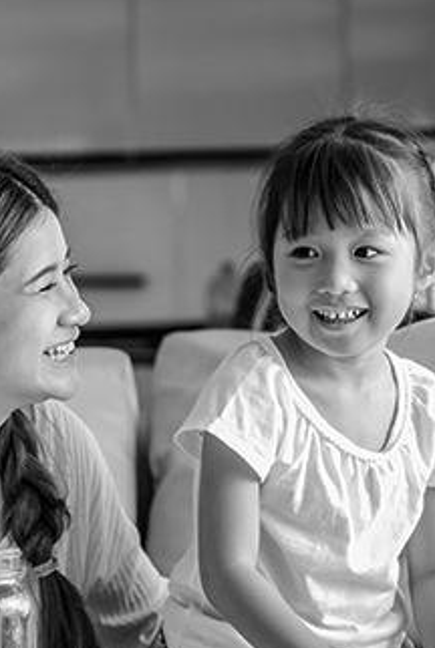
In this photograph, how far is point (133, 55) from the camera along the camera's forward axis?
7245mm

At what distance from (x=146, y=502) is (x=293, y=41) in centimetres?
459

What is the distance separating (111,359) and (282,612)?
58.8 inches

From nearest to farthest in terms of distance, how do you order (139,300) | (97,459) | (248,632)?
1. (248,632)
2. (97,459)
3. (139,300)

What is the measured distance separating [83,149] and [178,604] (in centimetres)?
556

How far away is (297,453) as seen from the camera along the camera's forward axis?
5.46 ft

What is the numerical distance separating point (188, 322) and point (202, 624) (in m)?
5.49

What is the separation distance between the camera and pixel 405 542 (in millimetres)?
1714

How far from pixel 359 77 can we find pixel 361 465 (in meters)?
5.70

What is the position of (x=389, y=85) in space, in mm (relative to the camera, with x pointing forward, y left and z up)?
(7194, -710, 983)

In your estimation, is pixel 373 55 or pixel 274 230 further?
pixel 373 55

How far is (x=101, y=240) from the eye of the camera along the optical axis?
7241mm

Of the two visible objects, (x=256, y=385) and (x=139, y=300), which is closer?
(x=256, y=385)

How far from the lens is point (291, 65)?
7.25 meters

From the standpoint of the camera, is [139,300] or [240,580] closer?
[240,580]

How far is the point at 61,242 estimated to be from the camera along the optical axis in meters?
1.67

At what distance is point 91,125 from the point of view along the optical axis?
724cm

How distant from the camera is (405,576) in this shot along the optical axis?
1.78 meters

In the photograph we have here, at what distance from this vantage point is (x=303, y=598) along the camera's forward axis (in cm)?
166

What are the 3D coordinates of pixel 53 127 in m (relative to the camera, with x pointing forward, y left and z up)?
(7.24, 0.68, 0.81)

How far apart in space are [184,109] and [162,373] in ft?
14.5

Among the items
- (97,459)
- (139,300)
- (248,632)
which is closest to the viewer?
(248,632)

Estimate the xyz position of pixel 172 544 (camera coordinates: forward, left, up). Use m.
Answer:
(2.73, 0.07, -0.34)
